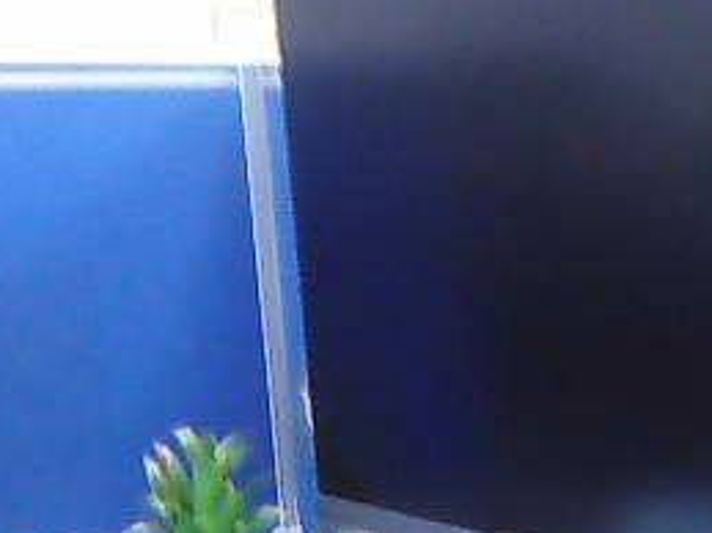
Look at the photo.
### Say the depth of the spot at (537, 248). Reply in plain English.
Its depth is about 62.1 cm.

### Say the depth of the spot at (386, 306). Reply in plain English.
Its depth is about 70.8 cm.

### Say the depth of the spot at (410, 42). Reply in plain English.
Its depth is about 65.6 cm.

### Say the depth of the spot at (454, 446). Reply in plain English.
Its depth is about 69.0 cm.

### Say the depth of the spot at (4, 462). Reply in plain English.
Its depth is about 88.9 cm.

### Say the depth of the spot at (622, 138). Reply in plain English.
Its depth is about 57.2 cm.

### Straight-line distance, the spot at (386, 306) to the spot at (301, 9)? Reply in plain English.
Close to 16.7 cm.

### How far is the spot at (301, 9) from me, looking through this camera? Reply in plain English.
The depth is 71.0 cm.

